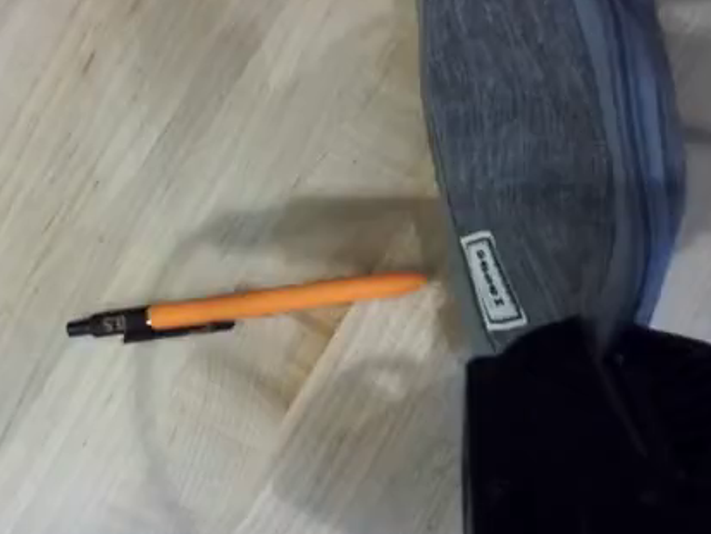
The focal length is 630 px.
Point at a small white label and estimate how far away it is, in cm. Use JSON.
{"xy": [501, 312], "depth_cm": 23.8}
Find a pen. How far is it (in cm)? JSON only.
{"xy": [176, 319], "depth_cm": 25.5}
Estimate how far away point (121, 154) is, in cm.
26.2
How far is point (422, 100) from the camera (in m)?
0.264
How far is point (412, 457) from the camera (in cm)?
27.0
